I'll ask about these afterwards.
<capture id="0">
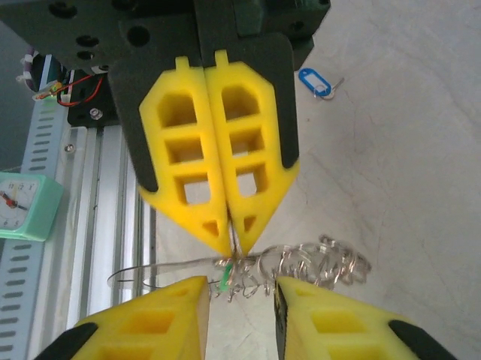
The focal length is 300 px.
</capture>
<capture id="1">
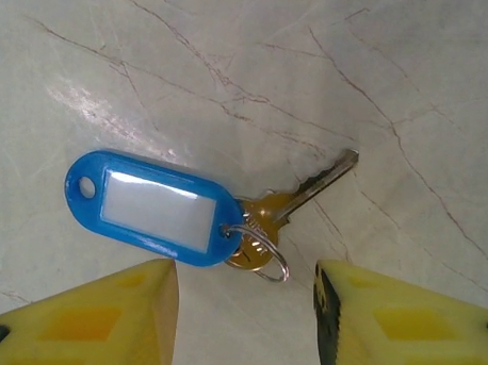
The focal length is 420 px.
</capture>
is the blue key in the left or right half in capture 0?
Right
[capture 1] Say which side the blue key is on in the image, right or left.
Left
